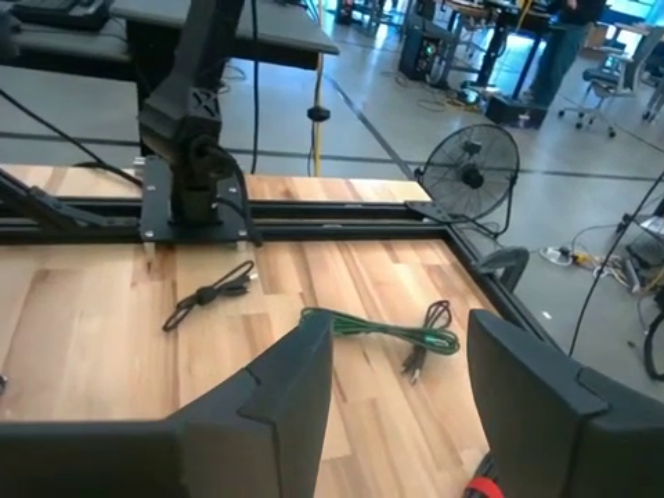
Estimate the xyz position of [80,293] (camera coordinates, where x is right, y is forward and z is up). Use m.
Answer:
(-0.253, 0.470, -0.046)

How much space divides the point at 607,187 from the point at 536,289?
199.3 cm

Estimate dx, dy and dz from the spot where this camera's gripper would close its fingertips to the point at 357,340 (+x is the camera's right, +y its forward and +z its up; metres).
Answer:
(0.010, 0.378, -0.080)

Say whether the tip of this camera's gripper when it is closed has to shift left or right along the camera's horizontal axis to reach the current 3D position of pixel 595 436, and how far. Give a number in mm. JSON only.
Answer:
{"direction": "right", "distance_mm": 17}

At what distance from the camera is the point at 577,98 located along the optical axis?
5.51m

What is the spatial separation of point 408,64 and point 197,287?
5.11 meters

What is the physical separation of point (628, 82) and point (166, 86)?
5.97 metres

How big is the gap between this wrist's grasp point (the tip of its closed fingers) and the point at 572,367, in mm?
42

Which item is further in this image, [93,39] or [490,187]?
[490,187]

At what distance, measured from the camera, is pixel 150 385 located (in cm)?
39.9

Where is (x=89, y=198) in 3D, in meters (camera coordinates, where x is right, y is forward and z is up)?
(-0.298, 0.572, 0.062)

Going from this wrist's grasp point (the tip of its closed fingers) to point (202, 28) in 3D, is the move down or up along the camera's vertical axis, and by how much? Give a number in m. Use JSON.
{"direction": "up", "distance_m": 0.240}

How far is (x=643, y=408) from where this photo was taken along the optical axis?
59 mm

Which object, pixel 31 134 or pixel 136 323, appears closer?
pixel 136 323

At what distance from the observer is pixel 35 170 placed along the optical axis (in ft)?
2.07

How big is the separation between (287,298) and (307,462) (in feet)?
1.46

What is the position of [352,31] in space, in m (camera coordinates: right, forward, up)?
(0.283, 6.111, 2.968)

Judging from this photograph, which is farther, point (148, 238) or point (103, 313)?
point (148, 238)

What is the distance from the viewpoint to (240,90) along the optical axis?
3566 mm

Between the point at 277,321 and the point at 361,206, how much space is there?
0.864ft

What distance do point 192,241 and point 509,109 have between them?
15.100 ft

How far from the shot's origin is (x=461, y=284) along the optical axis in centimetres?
60.6

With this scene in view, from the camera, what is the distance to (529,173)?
11.349 feet

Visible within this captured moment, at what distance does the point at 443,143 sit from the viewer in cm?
224.7

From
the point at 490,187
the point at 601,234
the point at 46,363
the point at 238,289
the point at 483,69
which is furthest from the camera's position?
the point at 483,69

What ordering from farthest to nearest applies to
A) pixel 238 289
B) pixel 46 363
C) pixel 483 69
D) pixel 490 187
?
pixel 483 69 → pixel 490 187 → pixel 238 289 → pixel 46 363

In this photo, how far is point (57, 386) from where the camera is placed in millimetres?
383
